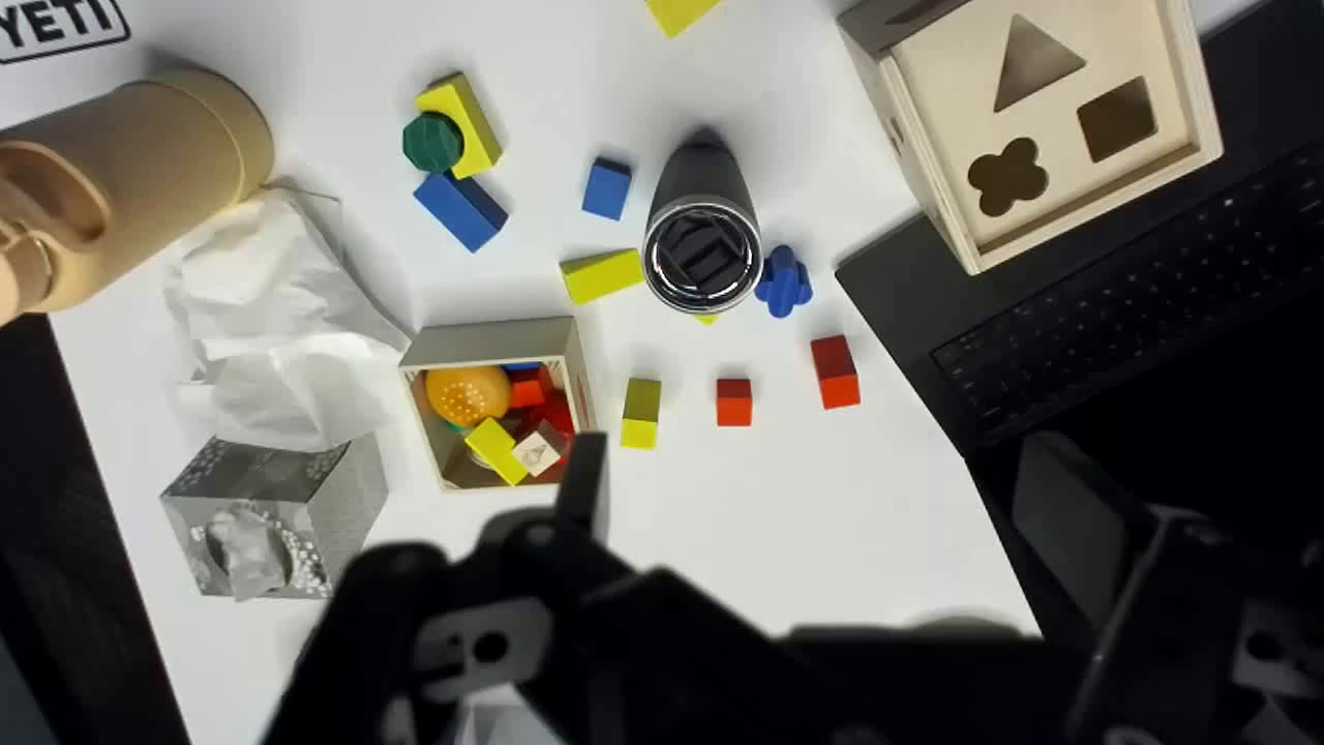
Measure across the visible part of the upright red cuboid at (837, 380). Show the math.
Physical size ≈ 6.0 cm
Edges: (828, 336), (843, 407)
Size in the image = √((843 - 828)² + (407 - 336)²) = 73 px
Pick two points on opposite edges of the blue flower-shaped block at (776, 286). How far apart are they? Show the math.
Physical size ≈ 4.1 cm
Edges: (760, 300), (803, 265)
Size in the image = √((803 - 760)² + (300 - 265)²) = 55 px
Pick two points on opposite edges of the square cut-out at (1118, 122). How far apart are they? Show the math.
Physical size ≈ 3.3 cm
Edges: (1104, 93), (1130, 145)
Size in the image = √((1130 - 1104)² + (145 - 93)²) = 58 px
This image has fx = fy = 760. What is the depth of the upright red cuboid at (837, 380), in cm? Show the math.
Distance from the camera = focal length · physical size / size in the image = 760 · 6.0 / 73 = 62.5 cm
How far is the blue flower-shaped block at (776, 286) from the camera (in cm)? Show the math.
Distance from the camera = focal length · physical size / size in the image = 760 · 4.1 / 55 = 56.7 cm
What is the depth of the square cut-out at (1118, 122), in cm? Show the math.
Distance from the camera = focal length · physical size / size in the image = 760 · 3.3 / 58 = 43.2 cm
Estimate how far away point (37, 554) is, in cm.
191.9
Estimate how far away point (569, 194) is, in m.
0.570
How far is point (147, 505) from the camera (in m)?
0.772
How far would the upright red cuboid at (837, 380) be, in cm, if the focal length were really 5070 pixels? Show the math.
Distance from the camera = focal length · physical size / size in the image = 5070 · 6.0 / 73 = 416.7 cm
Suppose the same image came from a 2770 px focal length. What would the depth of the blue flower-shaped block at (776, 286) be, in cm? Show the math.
Distance from the camera = focal length · physical size / size in the image = 2770 · 4.1 / 55 = 206.5 cm
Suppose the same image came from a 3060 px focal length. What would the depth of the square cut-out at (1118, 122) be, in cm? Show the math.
Distance from the camera = focal length · physical size / size in the image = 3060 · 3.3 / 58 = 174.1 cm
